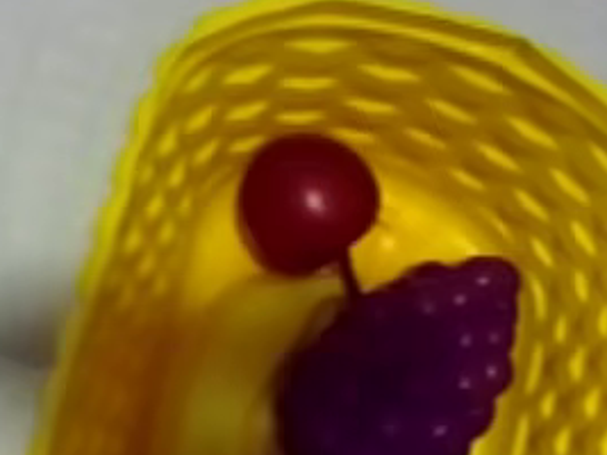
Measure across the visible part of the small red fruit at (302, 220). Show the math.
Physical size ≈ 4.8 cm
Edges: (287, 276), (327, 136)
Size in the image = sqrt((327 - 287)^2 + (276 - 136)^2) = 146 px
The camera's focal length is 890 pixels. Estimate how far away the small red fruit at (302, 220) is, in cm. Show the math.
Distance from the camera = focal length * physical size / size in the image = 890 * 4.8 / 146 = 29.3 cm
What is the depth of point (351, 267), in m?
0.291
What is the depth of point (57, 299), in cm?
28.2
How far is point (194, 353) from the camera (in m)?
0.288
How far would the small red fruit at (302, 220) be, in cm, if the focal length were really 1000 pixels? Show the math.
Distance from the camera = focal length * physical size / size in the image = 1000 * 4.8 / 146 = 32.9 cm
